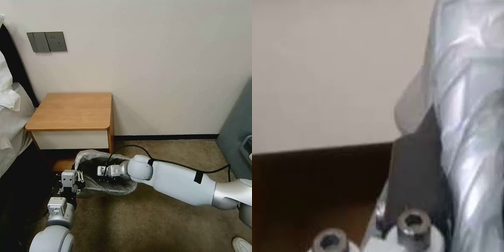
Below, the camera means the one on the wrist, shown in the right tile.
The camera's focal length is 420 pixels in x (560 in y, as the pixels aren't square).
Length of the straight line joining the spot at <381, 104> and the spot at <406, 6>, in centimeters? 5.9 cm
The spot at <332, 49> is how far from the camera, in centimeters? 28.9 cm
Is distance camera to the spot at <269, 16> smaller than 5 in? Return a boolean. false
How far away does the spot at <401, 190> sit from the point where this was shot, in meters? 0.109 m
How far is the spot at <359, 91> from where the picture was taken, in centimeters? 30.0 cm
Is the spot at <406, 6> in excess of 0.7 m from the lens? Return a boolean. false
